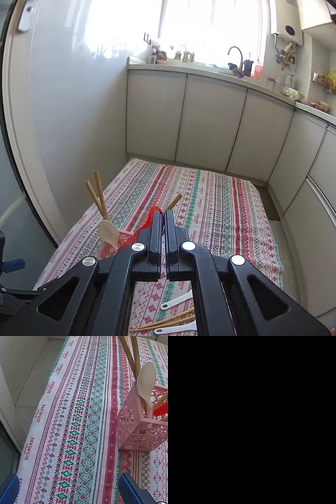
Report the depth value at point x=73, y=385. I need it in centimetres. Return JSON.

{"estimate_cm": 33.8}

How far apart, point to point, are the tablecloth at x=69, y=434 and point x=35, y=341, in centimetres? Return JSON.

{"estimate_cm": 77.3}

Find the distance between the wooden spoon at x=145, y=381 and the camera. I need it in centimetres. Return JSON.

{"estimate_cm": 18.4}

How distant is the wooden spoon at x=145, y=381 from point x=75, y=383, in centimetres? Return JSON.

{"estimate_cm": 19.0}

Estimate the camera's range to the tablecloth at x=69, y=434. I need it in centimetres. Return JSON.

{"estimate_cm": 26.5}

Check whether the distance from the camera to point x=119, y=367 exceeds 70 cm. Return JSON.

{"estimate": false}

